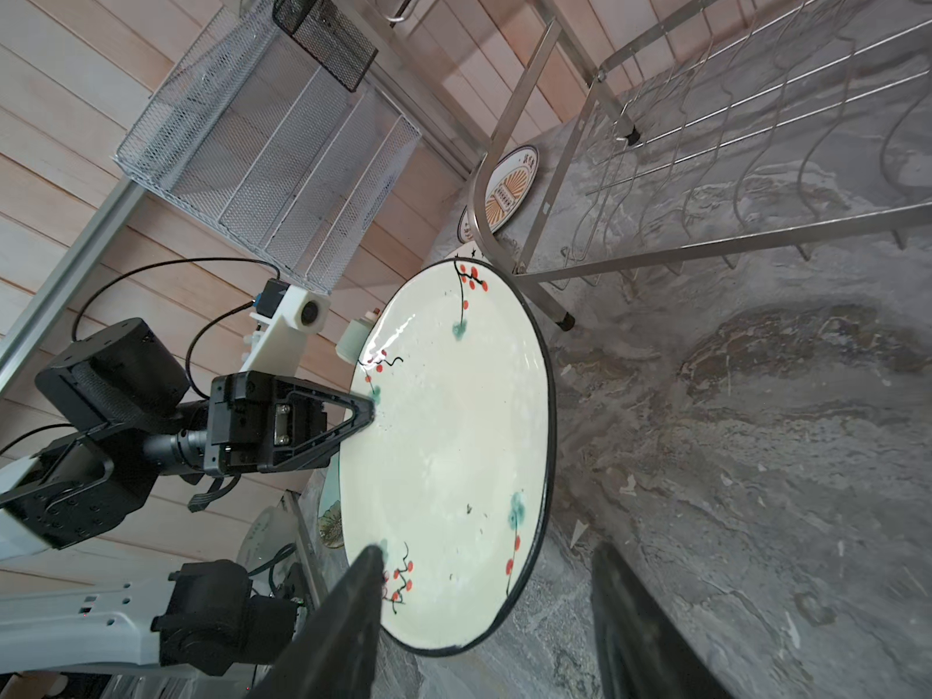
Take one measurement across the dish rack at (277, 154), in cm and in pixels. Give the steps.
Actual size ≈ 28.5 cm
Edge pixels: (217, 231), (322, 64)
Apparent size = √((322 − 217)² + (231 − 64)²) = 197 px
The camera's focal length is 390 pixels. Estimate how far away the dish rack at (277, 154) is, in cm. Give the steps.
Depth = focal length × actual size ÷ apparent size = 390 × 28.5 ÷ 197 = 56.4 cm
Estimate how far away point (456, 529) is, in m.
0.19
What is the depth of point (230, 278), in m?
0.68
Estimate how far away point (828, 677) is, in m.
0.17
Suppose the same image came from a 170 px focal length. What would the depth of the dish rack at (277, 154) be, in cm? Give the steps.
Depth = focal length × actual size ÷ apparent size = 170 × 28.5 ÷ 197 = 24.6 cm
